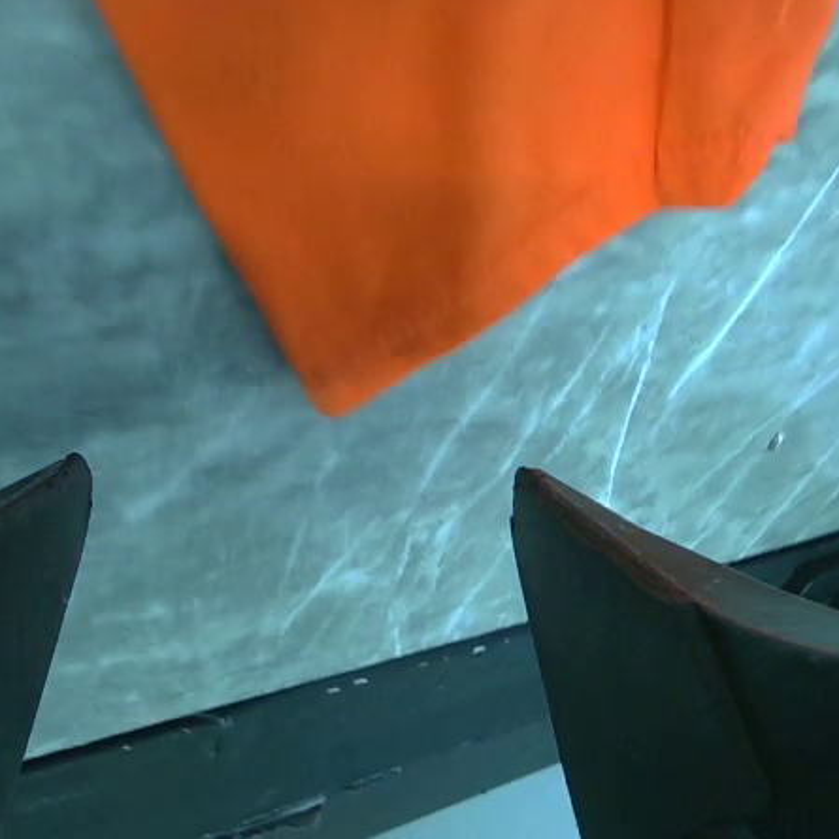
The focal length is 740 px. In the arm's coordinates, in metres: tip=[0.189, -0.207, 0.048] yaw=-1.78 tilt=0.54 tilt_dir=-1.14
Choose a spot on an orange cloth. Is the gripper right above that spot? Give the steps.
Orange cloth: pixel (411, 121)
Where the gripper would land: (233, 382)
Offset right in the picture ~ 0.041 m
Offset up in the picture ~ 0.060 m
Picture right, in the arm's axes = (cos(yaw), sin(yaw)) = (cos(-1.78), sin(-1.78)) = (-0.208, -0.978)
Picture up, in the arm's axes = (-sin(yaw), cos(yaw)) = (0.978, -0.208)
Move = offset right * picture right + offset up * picture up = 0.041 * (-0.208, -0.978) + 0.060 * (0.978, -0.208) = (0.050, -0.053) m
New position = tip + move = (0.189, -0.207) + (0.050, -0.053) = (0.239, -0.260) m
Distance to move = sqrt(0.050**2 + (-0.053)**2) = 0.073 m
Lined up (within 0.02 m)? 0.073 >= 0.02, so no
